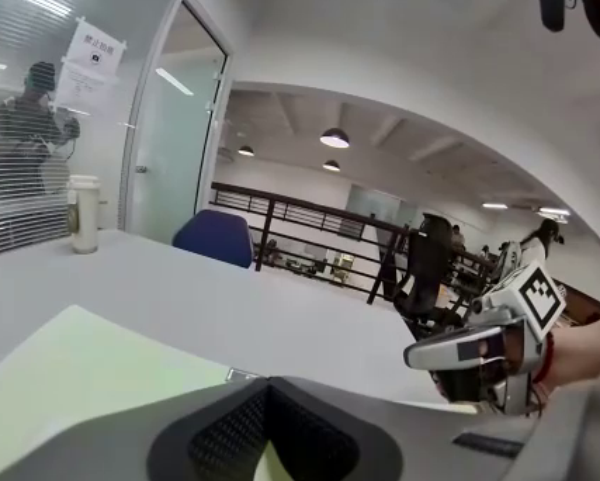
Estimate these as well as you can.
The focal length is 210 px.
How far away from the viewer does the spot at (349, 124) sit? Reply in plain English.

The spot at (349, 124) appears at a camera distance of 4.23 m.

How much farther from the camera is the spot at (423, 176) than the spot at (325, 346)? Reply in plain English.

The depth gap between the spot at (325, 346) and the farther spot at (423, 176) is 4.14 m.

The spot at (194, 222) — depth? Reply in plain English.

The camera sees the spot at (194, 222) at a depth of 1.04 m.

